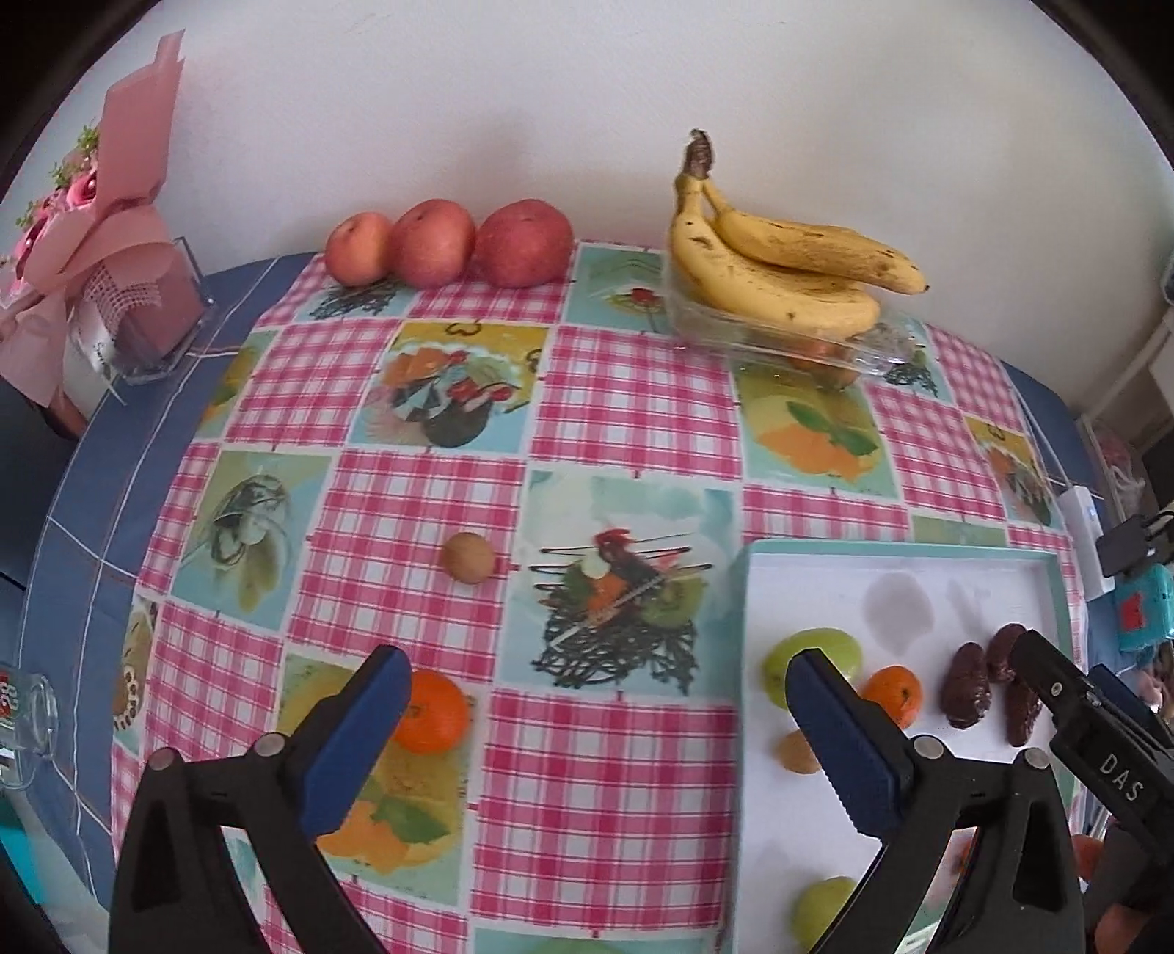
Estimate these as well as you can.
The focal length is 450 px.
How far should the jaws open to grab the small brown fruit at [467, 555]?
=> 0.026 meters
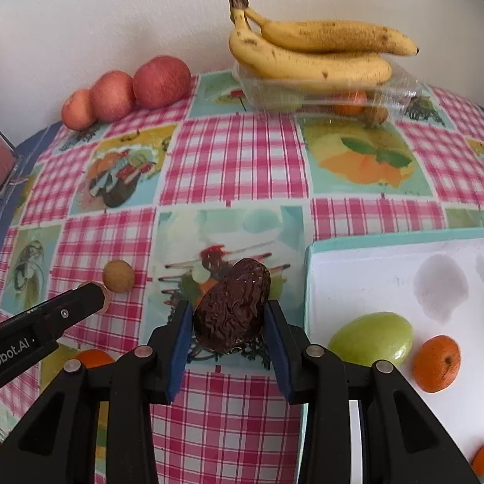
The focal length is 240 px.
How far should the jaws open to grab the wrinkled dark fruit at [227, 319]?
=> 0.035 meters
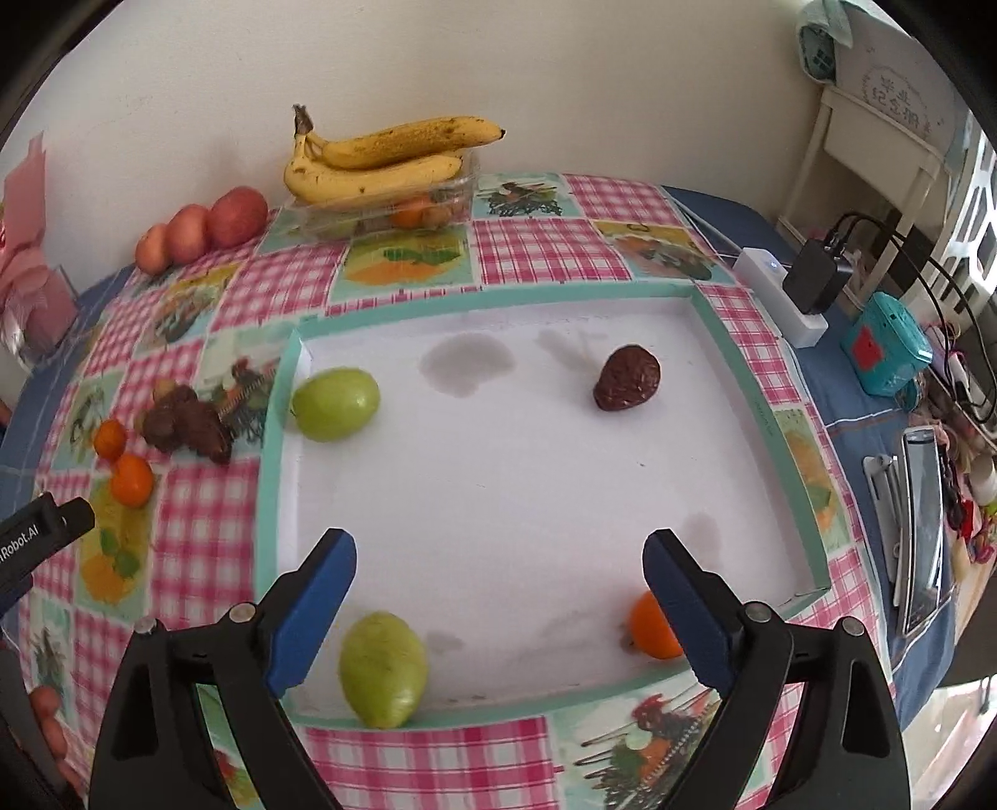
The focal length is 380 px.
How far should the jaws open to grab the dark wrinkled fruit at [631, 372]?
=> 0.033 meters
